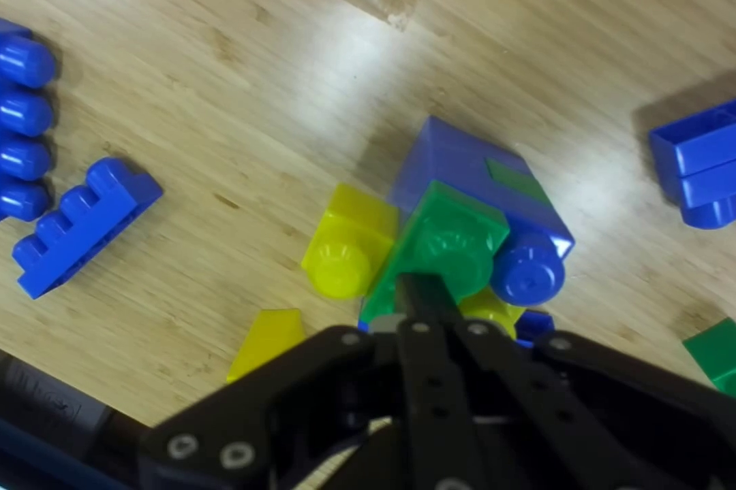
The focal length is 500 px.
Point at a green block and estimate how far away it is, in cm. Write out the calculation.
Pixel: (462, 210)
Edges: (392, 247), (478, 293)
Apparent span = sqrt((478 - 392)^2 + (293 - 247)^2) = 98 px
Real span: about 3.3 cm
Distance from the camera = focal length * real span / apparent span = 500 * 3.3 / 98 = 16.8 cm
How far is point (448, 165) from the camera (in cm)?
20.6
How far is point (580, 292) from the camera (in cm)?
31.8
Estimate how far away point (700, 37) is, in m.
0.25
